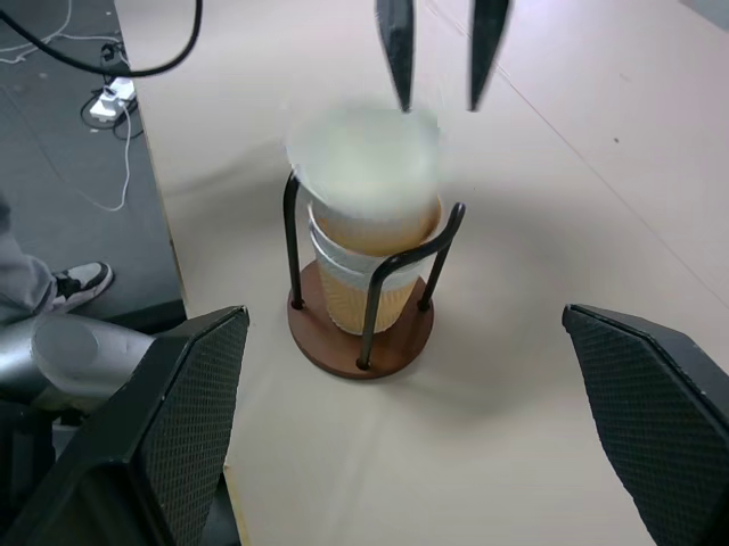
1. Give me the range from the camera to the spot at (x=658, y=393). Reply in plain English.
Roughly 7.1 centimetres from the viewpoint.
2. How far is the spot at (x=366, y=152) located from the cups at (x=369, y=172)? Reply in plain English.
Close to 1.0 centimetres.
3. Kindly provide the distance between the spot at (x=238, y=249) and the spot at (x=292, y=271). Reply in plain English.
I get 8.8 centimetres.
4. Find the distance between the cups at (x=369, y=172) and the camera. Reply in plain English.
19.0 centimetres, roughly.
5. Depth-wise, which is further back, the spot at (x=366, y=152) or the spot at (x=238, y=249)? Reply in plain English.
It would be the spot at (x=238, y=249).
6. what is distance of the spot at (x=502, y=405) to the camera
Reply in plain English.
Somewhere near 29.5 centimetres.
7. How far back from the lens is the spot at (x=292, y=271)? Reply in plain English.
27.9 centimetres from the camera.
